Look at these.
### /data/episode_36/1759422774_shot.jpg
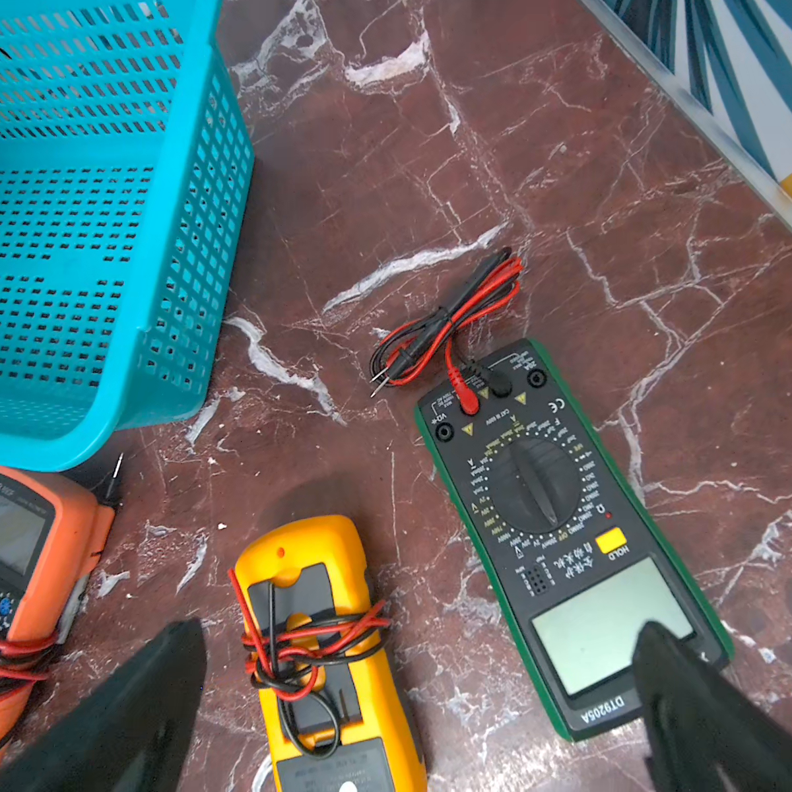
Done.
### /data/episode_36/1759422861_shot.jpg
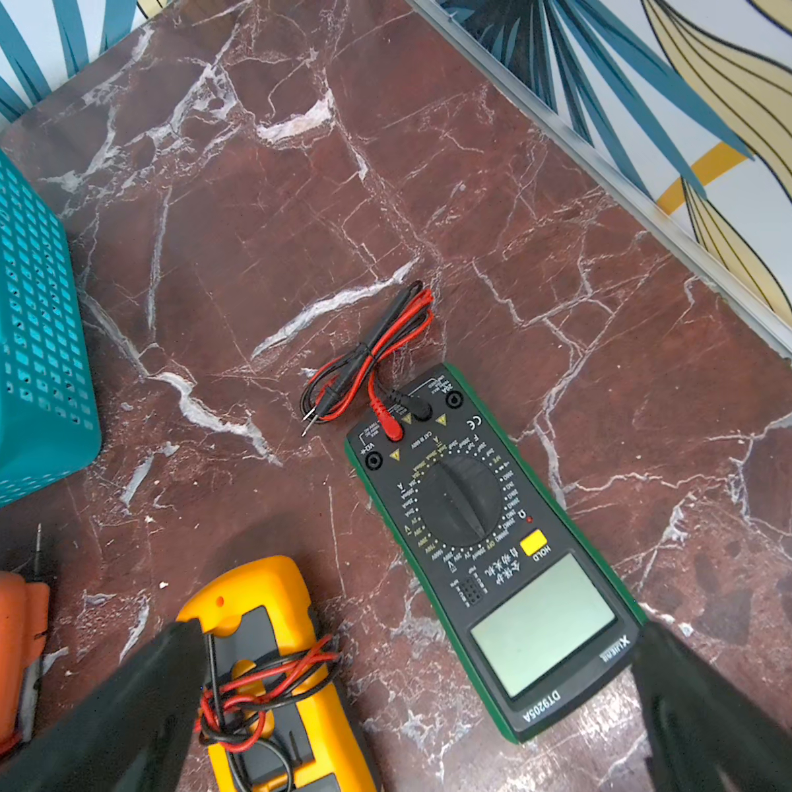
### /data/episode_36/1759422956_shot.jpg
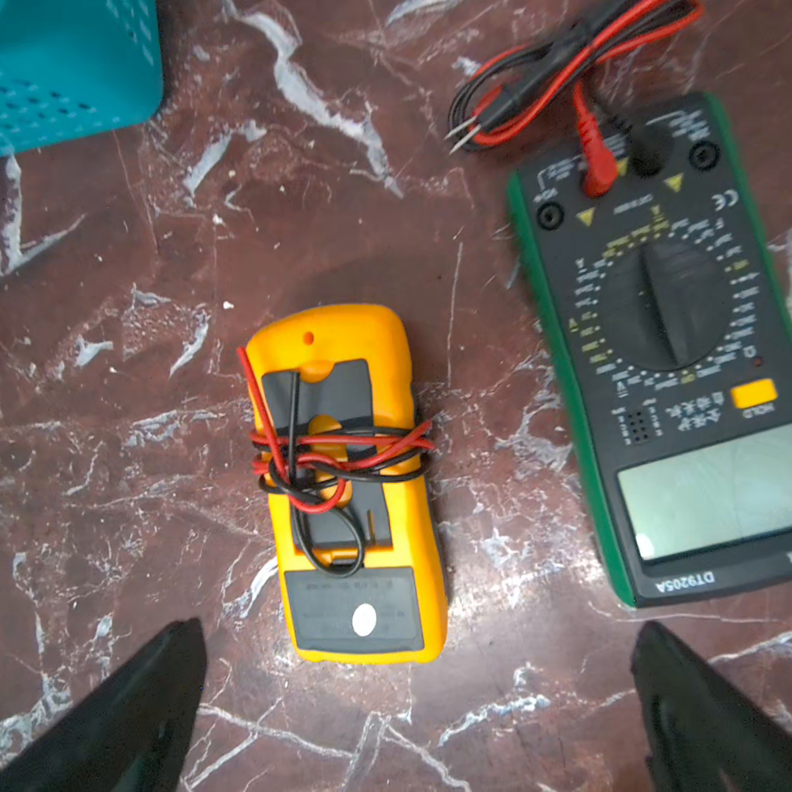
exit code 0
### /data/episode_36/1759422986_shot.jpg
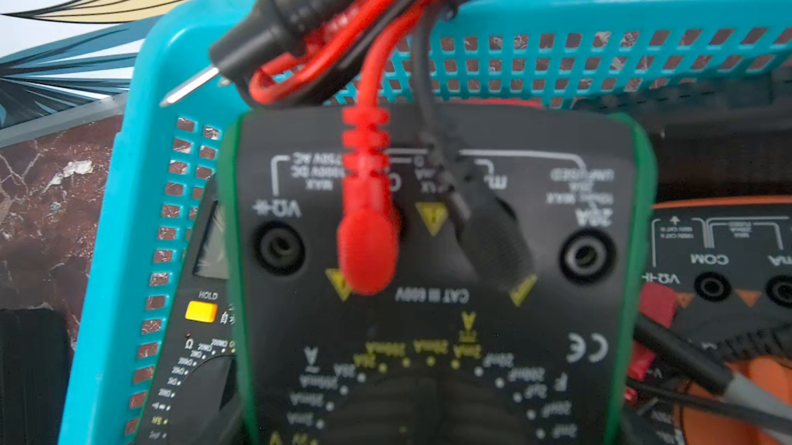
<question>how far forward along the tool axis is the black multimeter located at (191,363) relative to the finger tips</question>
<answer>Estimated 0.039m.</answer>
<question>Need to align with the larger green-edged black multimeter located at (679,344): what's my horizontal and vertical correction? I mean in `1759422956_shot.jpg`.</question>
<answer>The offset is 0.095m to the right and 0.030m up.</answer>
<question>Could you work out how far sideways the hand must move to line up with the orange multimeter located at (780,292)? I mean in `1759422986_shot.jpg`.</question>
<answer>It comes to 0.124m to the right.</answer>
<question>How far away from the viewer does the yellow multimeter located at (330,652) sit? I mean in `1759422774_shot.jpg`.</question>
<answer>0.212m, roughly.</answer>
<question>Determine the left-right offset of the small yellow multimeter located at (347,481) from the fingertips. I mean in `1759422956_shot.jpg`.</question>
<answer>Looks like 0.026m to the left.</answer>
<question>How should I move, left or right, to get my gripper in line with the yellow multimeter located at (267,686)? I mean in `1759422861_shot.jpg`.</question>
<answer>My answer: left.</answer>
